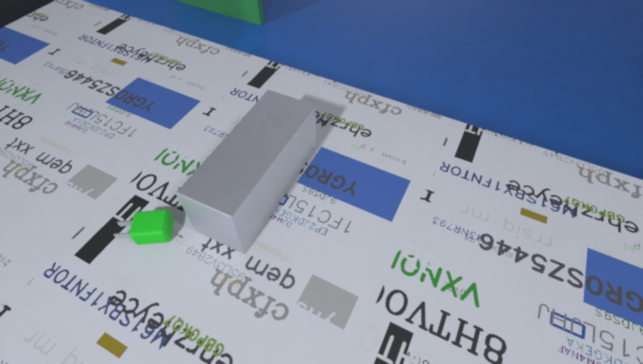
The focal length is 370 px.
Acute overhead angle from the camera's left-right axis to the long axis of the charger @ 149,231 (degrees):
6
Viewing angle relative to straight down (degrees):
38
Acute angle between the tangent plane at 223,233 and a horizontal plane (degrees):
90
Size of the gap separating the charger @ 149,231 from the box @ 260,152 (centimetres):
2.1
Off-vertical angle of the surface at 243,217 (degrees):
0
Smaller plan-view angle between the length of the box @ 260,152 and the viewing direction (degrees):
25
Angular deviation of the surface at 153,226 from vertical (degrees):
90
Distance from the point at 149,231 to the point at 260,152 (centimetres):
11.9
